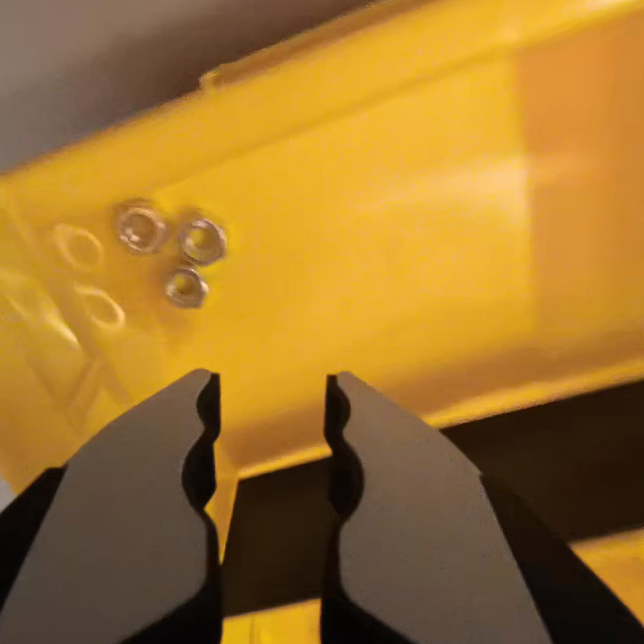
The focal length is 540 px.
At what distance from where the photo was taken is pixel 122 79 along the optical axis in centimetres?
17.9

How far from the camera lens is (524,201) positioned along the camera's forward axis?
0.674 ft

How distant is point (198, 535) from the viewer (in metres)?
0.076

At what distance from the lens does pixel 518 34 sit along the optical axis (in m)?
0.138

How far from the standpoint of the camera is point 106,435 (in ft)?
0.321

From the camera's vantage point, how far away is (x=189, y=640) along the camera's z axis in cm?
6.3

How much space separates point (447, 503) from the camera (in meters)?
0.088

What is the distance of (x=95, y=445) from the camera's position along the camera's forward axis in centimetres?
9.5

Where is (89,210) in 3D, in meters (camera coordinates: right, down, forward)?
(-0.062, -0.027, 0.145)

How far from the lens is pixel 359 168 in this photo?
19.4cm
